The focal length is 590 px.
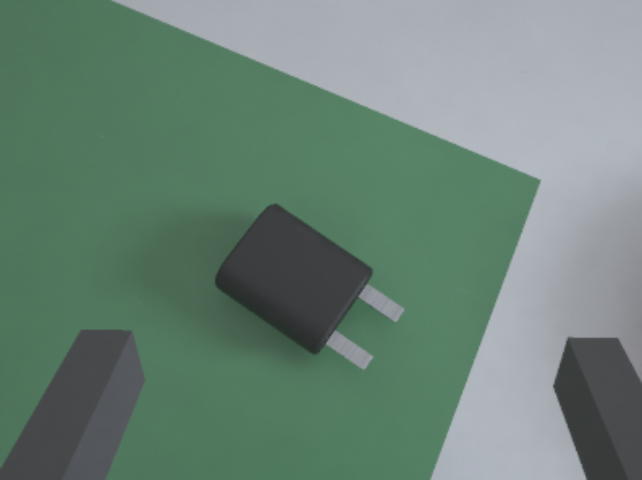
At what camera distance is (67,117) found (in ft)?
0.865

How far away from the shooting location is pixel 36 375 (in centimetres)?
23.5

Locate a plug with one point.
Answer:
(301,283)

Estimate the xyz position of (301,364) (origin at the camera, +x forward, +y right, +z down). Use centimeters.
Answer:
(23.6, -0.7, 5.0)

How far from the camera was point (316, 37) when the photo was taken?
275 mm

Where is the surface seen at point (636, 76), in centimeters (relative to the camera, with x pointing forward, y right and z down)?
(27.1, 14.7, -7.6)

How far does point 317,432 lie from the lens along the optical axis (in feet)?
0.752

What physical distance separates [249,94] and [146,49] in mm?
51

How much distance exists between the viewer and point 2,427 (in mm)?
230

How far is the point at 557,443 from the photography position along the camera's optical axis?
22.8cm

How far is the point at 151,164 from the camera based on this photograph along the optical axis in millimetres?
258

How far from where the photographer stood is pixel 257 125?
0.864 feet
